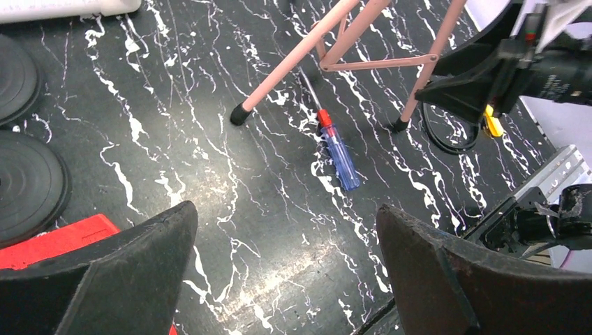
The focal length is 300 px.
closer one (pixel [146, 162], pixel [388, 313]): pixel [146, 162]
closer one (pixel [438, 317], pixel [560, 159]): pixel [438, 317]
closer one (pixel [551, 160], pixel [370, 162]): pixel [370, 162]
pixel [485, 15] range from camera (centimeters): 68.4
